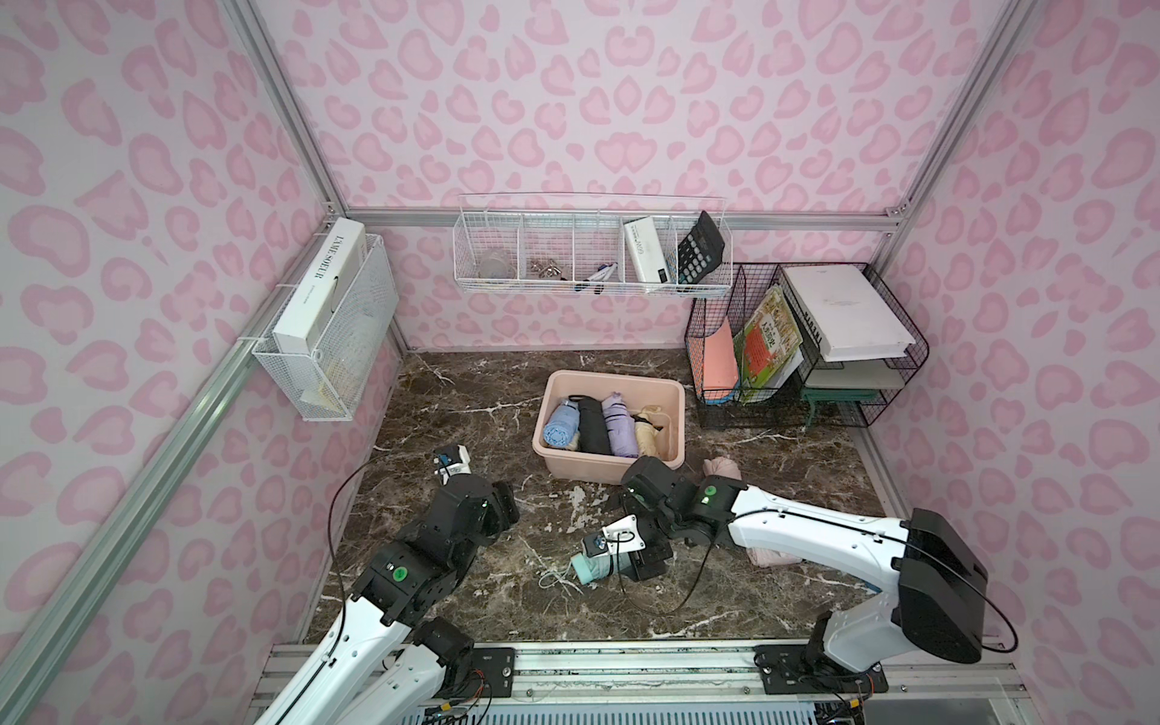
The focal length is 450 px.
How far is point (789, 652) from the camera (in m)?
0.759
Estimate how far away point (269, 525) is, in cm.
77.7
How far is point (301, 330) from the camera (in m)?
0.665
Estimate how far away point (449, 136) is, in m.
0.865
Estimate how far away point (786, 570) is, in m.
0.853
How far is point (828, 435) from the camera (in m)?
1.048
